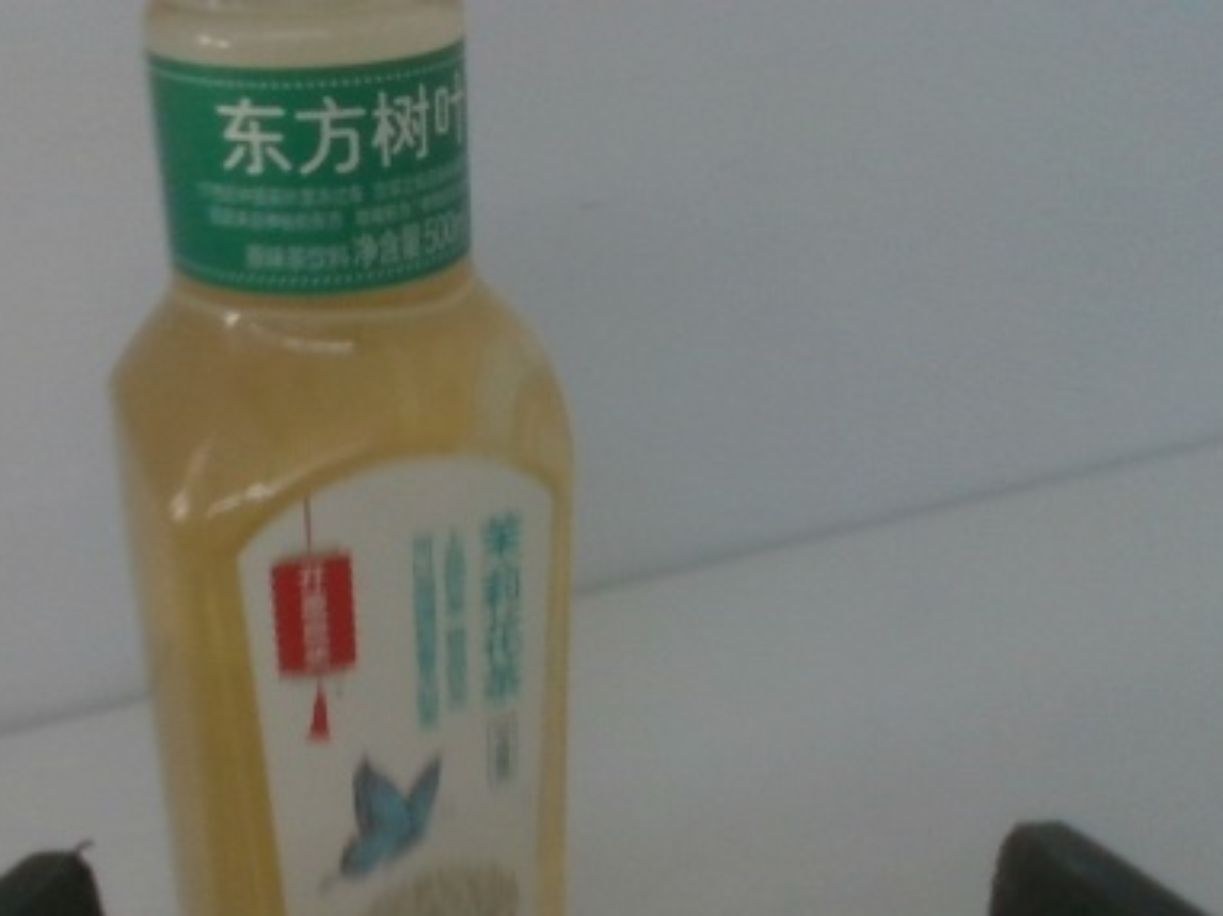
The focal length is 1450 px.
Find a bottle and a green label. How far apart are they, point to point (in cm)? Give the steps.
Bottle: pixel (340, 401), depth ≈ 18.7 cm
Green label: pixel (312, 155), depth ≈ 17.7 cm
Difference in the image plane ≈ 2.9 cm
Depth difference = 18.7 − 17.7 = 1.0 cm
Distance = √(difference in the image plane² + depth difference²) = √(2.9² + 1.0²) = 3.1 cm
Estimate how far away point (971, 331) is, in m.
0.43
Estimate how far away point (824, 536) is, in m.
0.45
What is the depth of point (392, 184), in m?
0.18
